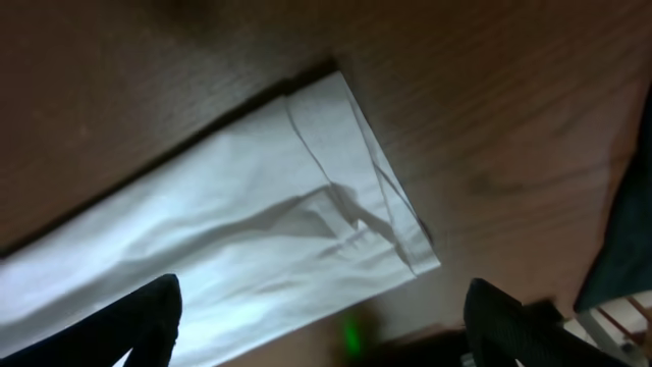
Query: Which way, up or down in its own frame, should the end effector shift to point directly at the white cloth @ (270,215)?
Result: down
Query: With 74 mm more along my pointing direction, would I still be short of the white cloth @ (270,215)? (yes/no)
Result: Yes.
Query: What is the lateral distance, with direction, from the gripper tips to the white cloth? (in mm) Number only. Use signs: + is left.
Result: 31
